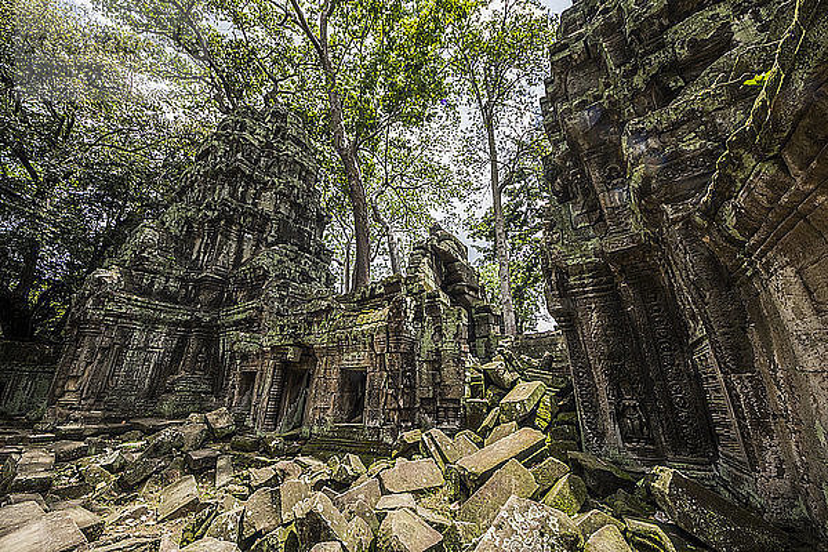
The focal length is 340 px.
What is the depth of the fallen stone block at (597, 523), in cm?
268.9
